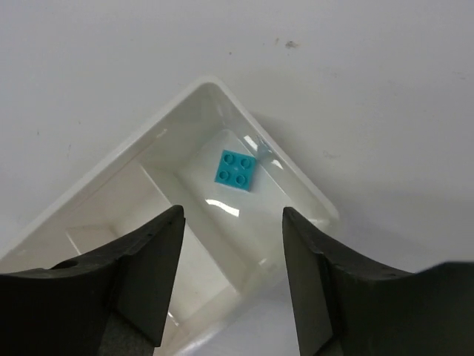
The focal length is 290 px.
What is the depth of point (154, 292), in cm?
10.4
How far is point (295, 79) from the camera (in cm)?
29.0
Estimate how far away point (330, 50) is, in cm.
28.8
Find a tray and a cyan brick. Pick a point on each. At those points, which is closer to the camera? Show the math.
Tray: pixel (292, 169), depth ≈ 19.0 cm
Cyan brick: pixel (236, 169), depth ≈ 26.5 cm
Depths: 19.0 < 26.5
Answer: tray
